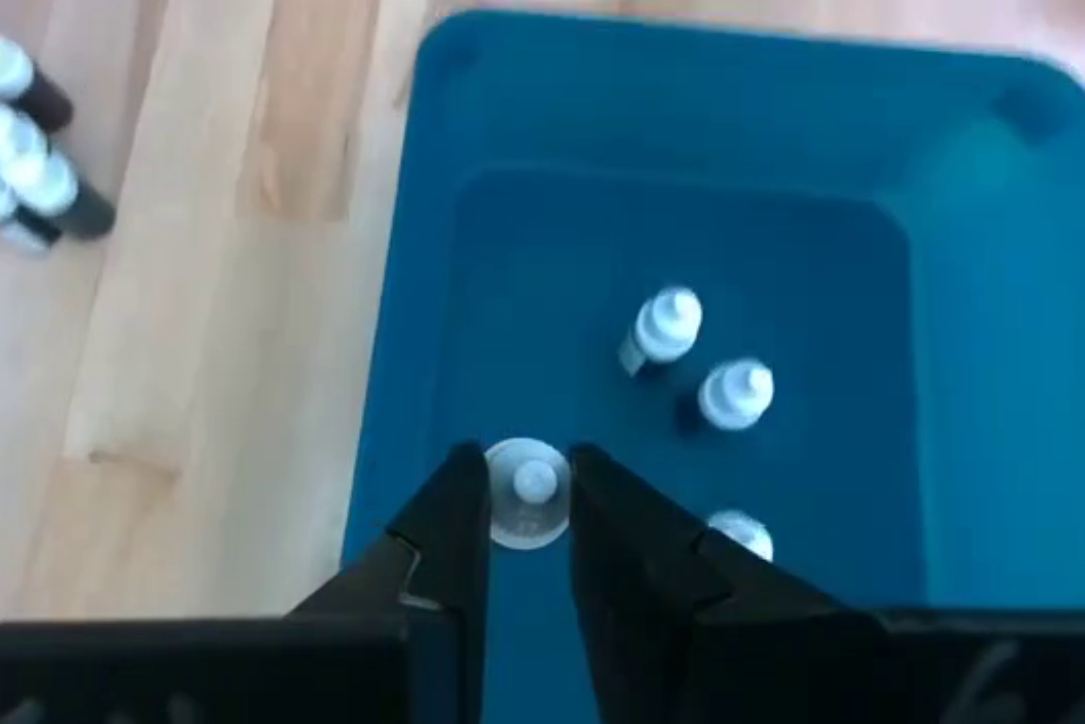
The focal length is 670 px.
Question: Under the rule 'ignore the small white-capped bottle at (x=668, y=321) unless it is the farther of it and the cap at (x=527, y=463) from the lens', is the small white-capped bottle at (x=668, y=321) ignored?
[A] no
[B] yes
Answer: A

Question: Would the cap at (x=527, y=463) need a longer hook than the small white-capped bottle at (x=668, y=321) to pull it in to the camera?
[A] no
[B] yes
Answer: A

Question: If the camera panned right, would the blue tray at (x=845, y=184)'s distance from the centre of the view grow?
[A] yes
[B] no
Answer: B

